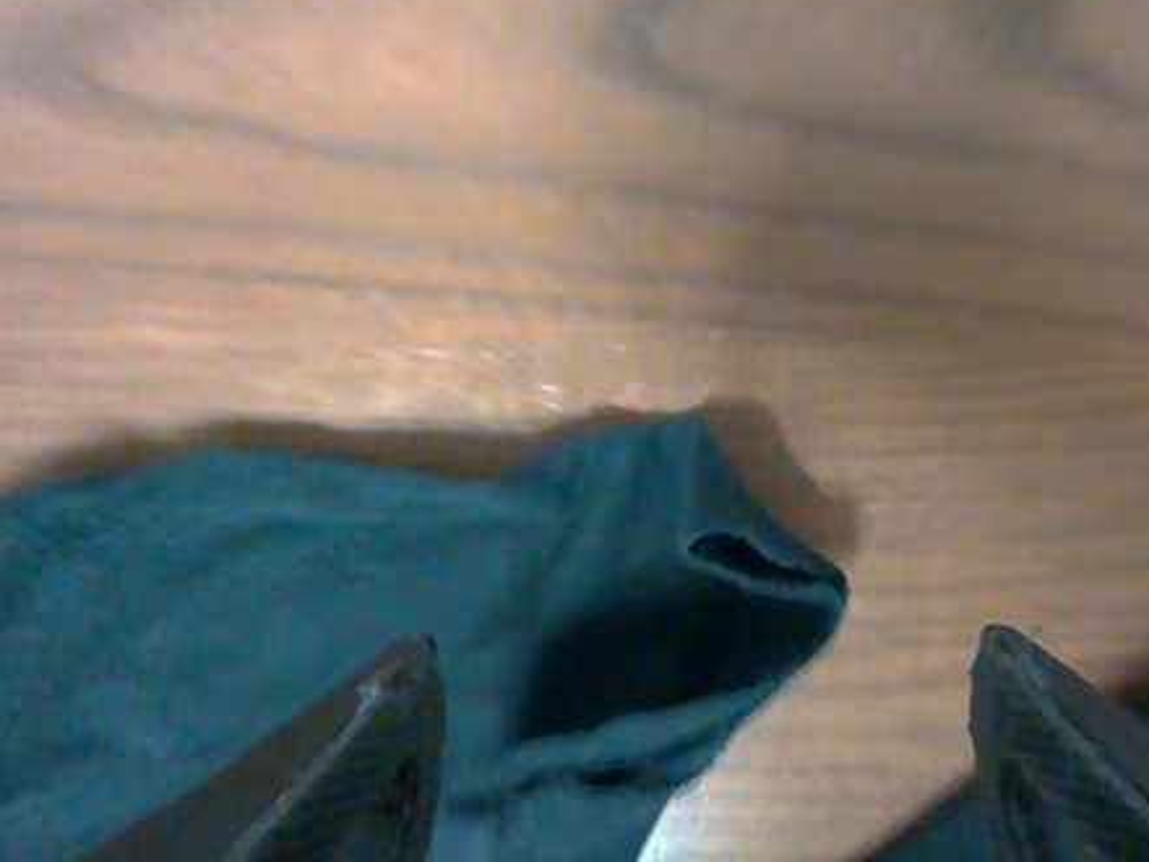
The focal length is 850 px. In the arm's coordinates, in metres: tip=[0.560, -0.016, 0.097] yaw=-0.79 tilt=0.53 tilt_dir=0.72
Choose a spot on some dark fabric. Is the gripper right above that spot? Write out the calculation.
Dark fabric: at (139, 610)
Where the gripper would land: (688, 589)
Gap right in the image ≈ -0.125 m
Gap up in the image ≈ -0.006 m
Image right, in the arm's axes = (cos(yaw), sin(yaw)) = (cos(-0.79), sin(-0.79)) = (0.704, -0.710)
Image up, in the arm's axes = (-sin(yaw), cos(yaw)) = (0.710, 0.704)
Move = gap right * image right + gap up * image up = -0.125 * (0.704, -0.710) + (-0.006) * (0.710, 0.704) = (-0.092, 0.085) m
Goal = tip + move = (0.560, -0.016) + (-0.092, 0.085) = (0.468, 0.069) m
Length of the move = sqrt((-0.092)^2 + 0.085^2) = 0.125 m
Lined up (within 0.02 m)? 0.125 >= 0.02, so no
